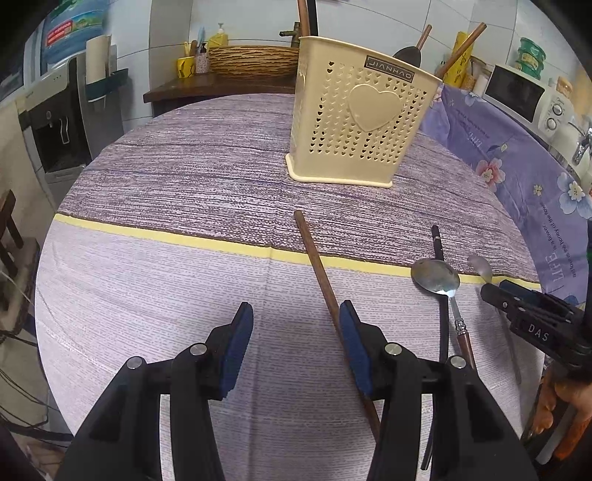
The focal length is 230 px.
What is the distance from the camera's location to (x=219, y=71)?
1.971ft

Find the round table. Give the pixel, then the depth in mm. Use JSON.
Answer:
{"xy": [165, 207], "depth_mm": 192}

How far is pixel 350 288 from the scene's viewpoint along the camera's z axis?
0.549ft

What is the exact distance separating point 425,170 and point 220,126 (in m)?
0.354

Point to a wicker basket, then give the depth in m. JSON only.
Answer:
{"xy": [252, 64], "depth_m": 0.561}

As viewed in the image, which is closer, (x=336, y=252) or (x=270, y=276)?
(x=270, y=276)

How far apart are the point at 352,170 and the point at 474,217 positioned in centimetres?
21.8

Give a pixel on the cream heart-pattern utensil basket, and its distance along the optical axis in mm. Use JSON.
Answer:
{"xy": [355, 125], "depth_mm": 196}

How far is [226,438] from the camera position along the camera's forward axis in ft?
0.295

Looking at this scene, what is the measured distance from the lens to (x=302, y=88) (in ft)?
0.577

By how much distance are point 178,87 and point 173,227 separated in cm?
74.1

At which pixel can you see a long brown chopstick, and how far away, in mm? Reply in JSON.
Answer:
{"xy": [316, 259], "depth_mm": 174}

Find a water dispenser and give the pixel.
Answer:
[59, 122]

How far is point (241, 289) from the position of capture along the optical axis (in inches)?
6.06

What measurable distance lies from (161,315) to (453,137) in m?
1.138

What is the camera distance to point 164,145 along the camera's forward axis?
0.883 feet

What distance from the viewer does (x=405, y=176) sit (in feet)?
0.972

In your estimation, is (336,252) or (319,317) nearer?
(319,317)

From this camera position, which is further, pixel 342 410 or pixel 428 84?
pixel 428 84

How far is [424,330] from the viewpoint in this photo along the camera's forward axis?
5.91 inches

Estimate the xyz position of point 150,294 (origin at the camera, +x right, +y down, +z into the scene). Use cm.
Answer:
(-10.6, 3.3, 13.7)

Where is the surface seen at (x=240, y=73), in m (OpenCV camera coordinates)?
(-0.192, -0.604, 0.592)
